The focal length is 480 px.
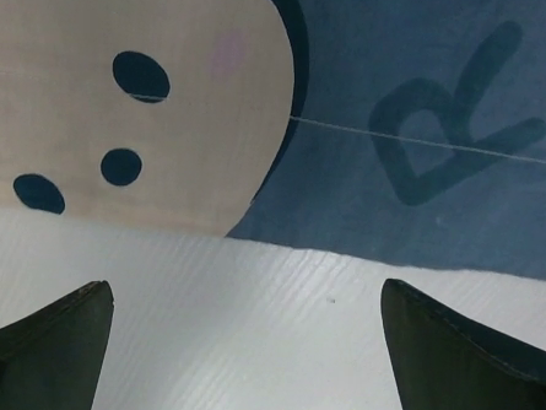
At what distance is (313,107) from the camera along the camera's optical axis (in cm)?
16.8

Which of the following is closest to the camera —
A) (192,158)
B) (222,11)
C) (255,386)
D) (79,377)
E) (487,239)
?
(79,377)

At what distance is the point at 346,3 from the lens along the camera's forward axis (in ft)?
0.507

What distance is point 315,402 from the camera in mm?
232

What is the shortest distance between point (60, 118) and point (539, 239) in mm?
190

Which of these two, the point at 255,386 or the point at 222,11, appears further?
the point at 255,386

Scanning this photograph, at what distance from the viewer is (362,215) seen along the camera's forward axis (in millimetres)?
188

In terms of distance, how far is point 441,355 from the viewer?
0.339 ft

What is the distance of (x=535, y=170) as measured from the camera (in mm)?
185

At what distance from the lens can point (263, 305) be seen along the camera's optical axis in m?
0.203

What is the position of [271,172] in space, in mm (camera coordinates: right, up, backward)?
(-1, 12, -177)

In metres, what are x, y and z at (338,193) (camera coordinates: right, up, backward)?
(0.024, 0.004, -0.183)

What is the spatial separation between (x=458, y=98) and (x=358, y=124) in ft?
0.114

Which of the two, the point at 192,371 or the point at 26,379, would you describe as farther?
the point at 192,371

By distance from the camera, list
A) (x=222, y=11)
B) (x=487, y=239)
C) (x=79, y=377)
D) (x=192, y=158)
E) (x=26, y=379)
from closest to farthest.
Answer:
(x=26, y=379)
(x=79, y=377)
(x=222, y=11)
(x=192, y=158)
(x=487, y=239)

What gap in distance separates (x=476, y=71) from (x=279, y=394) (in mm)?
163

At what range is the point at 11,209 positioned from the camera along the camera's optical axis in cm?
17.5

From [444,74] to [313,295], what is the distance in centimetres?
9.8

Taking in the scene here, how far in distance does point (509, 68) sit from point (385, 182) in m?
0.055

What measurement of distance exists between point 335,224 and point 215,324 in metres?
0.069

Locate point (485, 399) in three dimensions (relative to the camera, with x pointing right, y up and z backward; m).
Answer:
(0.037, -0.034, -0.085)

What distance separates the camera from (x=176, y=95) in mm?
162

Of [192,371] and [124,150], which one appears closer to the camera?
[124,150]
